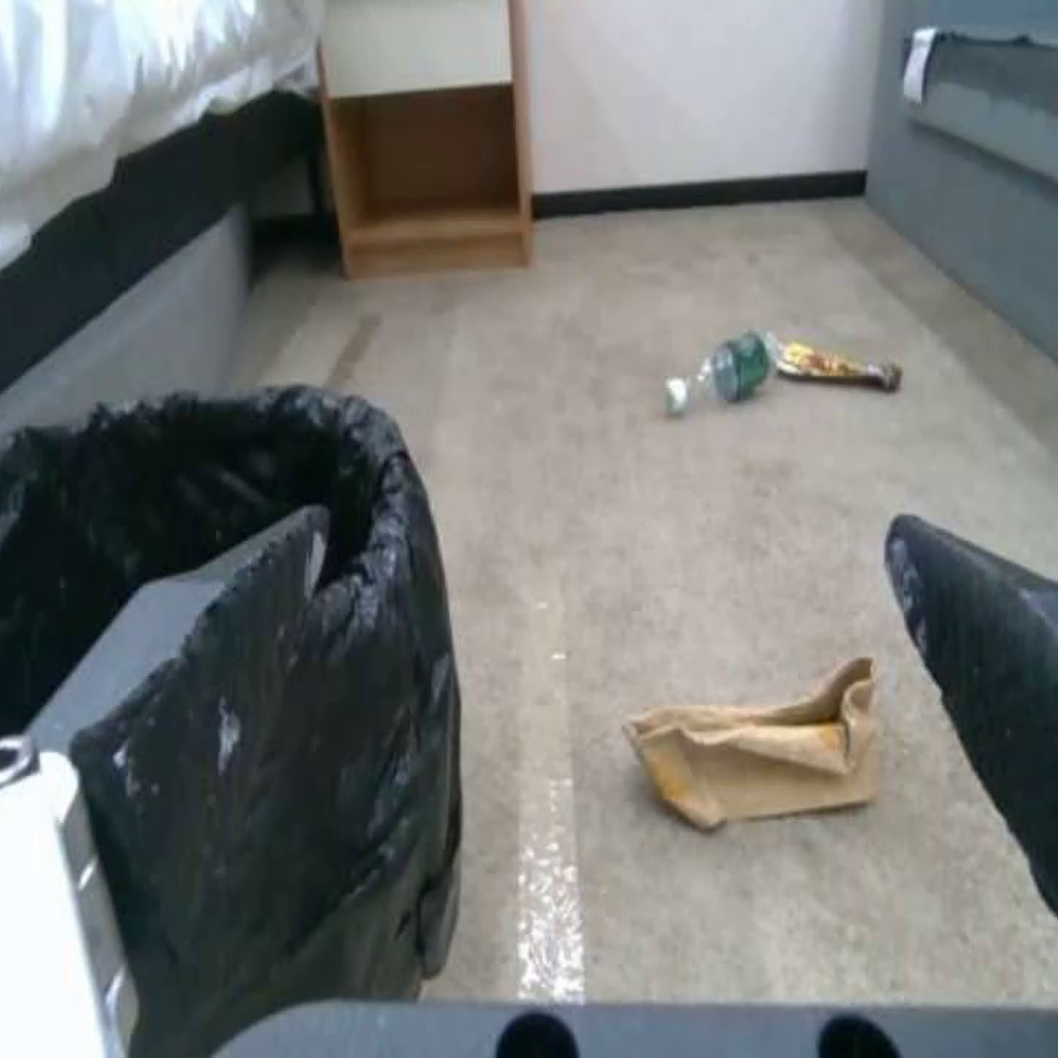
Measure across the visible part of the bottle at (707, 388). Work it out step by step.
Real size: about 16.2 cm
Edges: (670, 414), (773, 344)
Size in pixels = sqrt((773 - 670)^2 + (414 - 344)^2) = 125 px
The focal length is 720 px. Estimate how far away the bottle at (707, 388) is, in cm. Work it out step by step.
Depth = focal length * real size / size in pixels = 720 * 16.2 / 125 = 93.3 cm
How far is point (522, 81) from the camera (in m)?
1.43
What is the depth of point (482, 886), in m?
0.50
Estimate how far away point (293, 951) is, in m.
0.26
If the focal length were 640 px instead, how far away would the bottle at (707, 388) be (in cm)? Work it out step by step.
Depth = focal length * real size / size in pixels = 640 * 16.2 / 125 = 82.9 cm
